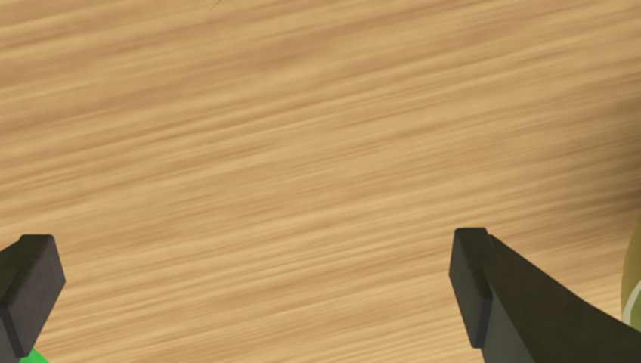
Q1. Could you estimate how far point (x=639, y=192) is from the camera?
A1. Roughly 0.258 metres

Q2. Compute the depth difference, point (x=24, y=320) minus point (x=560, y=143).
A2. Roughly -0.118 metres

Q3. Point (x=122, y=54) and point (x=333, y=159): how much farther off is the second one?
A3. Roughly 0.047 metres

